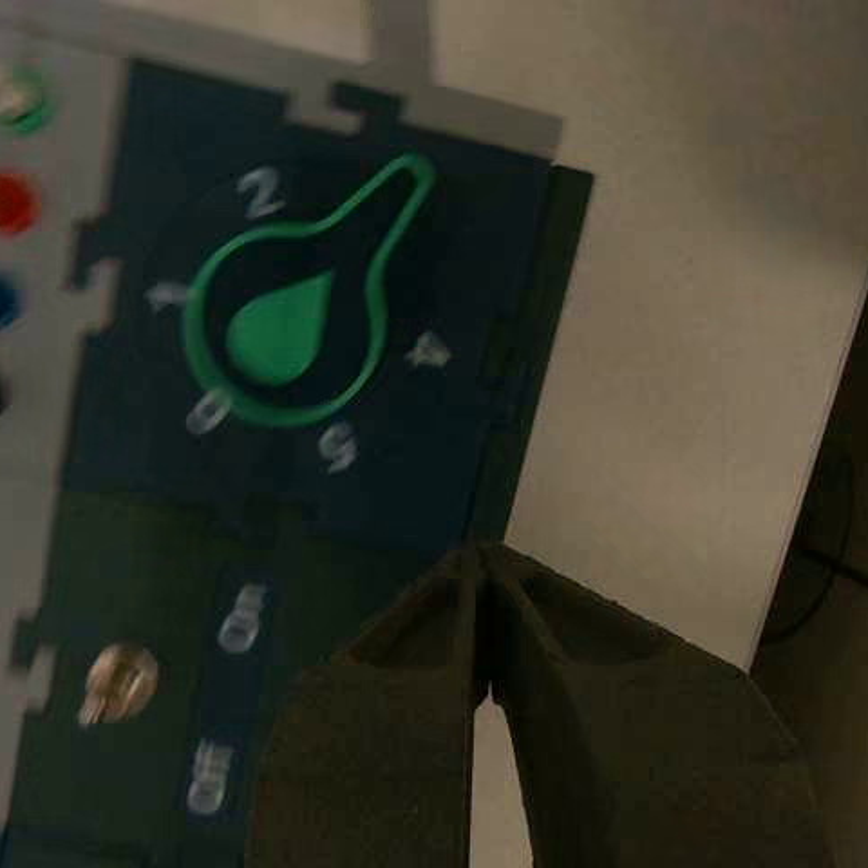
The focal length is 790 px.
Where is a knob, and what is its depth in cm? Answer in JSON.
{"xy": [292, 324], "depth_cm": 16.3}
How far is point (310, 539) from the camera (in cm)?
19.3
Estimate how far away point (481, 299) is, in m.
0.183
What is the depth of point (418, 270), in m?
0.182
